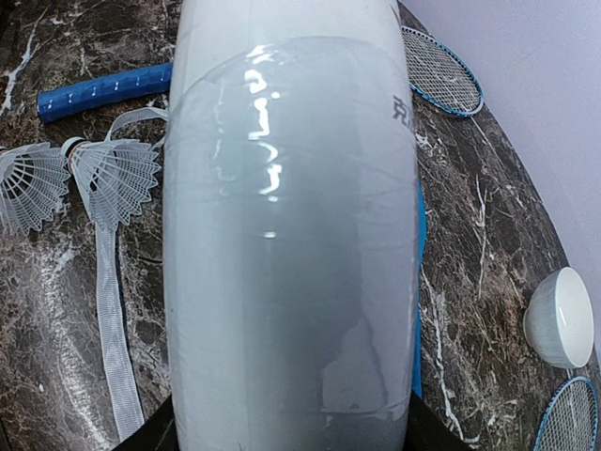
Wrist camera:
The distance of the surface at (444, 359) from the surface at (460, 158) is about 25.3cm.
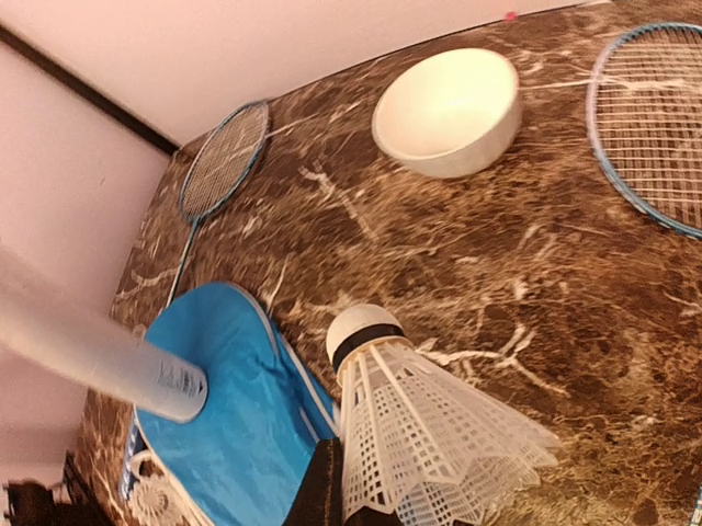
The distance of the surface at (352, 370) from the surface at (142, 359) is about 27.5cm.
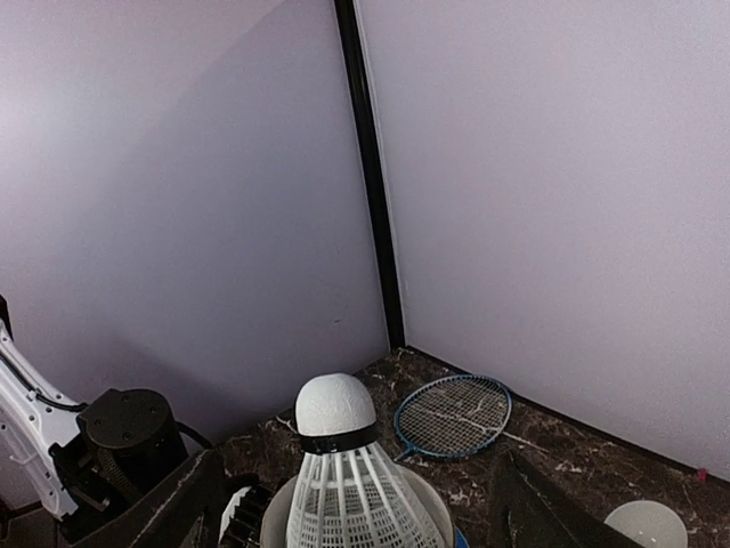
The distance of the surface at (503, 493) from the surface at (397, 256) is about 83.2cm.
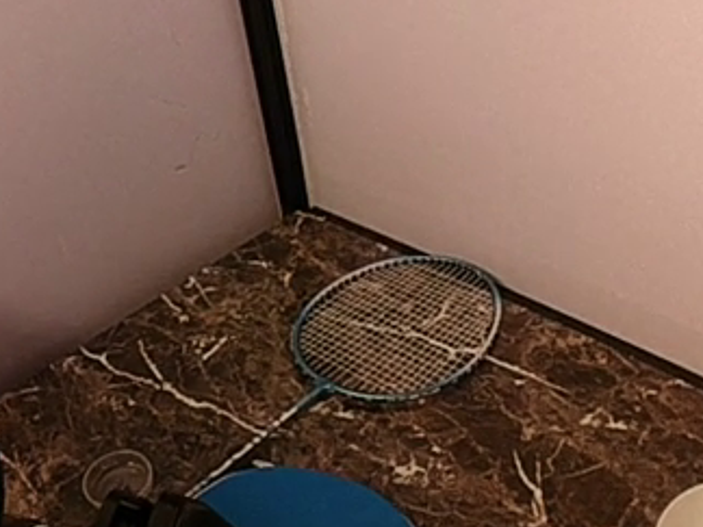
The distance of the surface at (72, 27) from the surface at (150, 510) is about 63.7cm.
